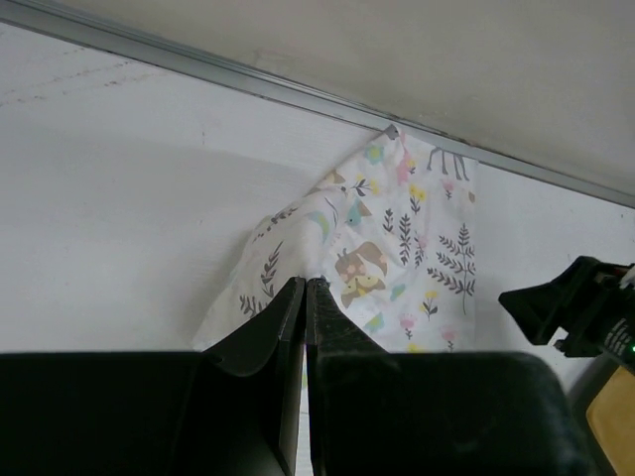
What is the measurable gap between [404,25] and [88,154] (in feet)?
1.084

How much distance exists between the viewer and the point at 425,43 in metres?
0.410

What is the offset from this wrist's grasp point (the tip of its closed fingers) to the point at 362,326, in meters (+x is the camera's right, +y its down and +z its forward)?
(0.051, 0.072, 0.262)

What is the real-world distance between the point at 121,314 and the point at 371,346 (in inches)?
12.14

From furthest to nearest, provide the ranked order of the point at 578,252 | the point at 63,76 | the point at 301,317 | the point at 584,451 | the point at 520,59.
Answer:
the point at 578,252, the point at 520,59, the point at 63,76, the point at 301,317, the point at 584,451

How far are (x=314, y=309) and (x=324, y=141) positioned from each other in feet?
1.240

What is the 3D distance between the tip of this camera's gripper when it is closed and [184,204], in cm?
26.2

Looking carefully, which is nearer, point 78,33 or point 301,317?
point 301,317

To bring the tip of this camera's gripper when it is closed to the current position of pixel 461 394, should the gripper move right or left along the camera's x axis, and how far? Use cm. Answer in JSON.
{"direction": "right", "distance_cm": 1.7}

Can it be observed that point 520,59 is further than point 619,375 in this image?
No

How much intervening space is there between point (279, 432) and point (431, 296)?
404 mm

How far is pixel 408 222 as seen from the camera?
0.472 m

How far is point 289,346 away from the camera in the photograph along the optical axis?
0.301 feet

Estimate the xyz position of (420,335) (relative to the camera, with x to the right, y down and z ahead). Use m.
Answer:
(0.112, 0.103, 0.436)

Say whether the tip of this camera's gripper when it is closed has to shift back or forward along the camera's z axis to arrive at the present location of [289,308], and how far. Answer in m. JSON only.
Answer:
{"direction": "back", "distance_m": 0.041}

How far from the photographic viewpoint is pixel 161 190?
36.8 cm

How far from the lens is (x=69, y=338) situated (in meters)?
0.311

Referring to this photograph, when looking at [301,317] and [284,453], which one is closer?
[284,453]

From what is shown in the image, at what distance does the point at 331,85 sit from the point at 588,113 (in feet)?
1.125

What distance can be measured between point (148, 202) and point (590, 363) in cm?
60.0

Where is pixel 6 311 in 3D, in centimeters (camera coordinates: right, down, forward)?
(-24.5, 5.3, 29.9)

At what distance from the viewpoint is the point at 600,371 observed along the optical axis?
1.743 feet

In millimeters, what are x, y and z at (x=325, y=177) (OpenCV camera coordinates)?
(7, -76, 444)

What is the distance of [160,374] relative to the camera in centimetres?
3.3

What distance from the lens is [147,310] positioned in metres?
0.337

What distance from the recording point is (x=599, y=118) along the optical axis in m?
0.516

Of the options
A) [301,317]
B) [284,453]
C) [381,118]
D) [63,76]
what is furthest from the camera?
[381,118]
